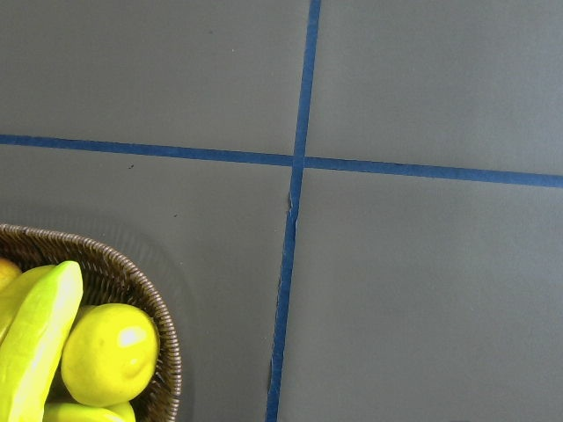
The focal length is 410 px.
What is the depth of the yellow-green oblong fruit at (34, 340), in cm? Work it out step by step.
Real size ≈ 3.9 cm
Edge pixels: (8, 331), (61, 349)
Size in the image = sqrt((61 - 8)^2 + (349 - 331)^2) = 56 px
Depth = focal length * real size / size in the image = 410 * 3.9 / 56 = 28.6 cm
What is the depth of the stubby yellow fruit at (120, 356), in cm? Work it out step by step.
Real size ≈ 6.8 cm
Edge pixels: (64, 347), (155, 363)
Size in the image = sqrt((155 - 64)^2 + (363 - 347)^2) = 92 px
Depth = focal length * real size / size in the image = 410 * 6.8 / 92 = 30.3 cm
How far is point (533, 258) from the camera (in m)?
0.338
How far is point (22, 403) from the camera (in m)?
0.269
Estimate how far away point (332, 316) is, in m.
0.355
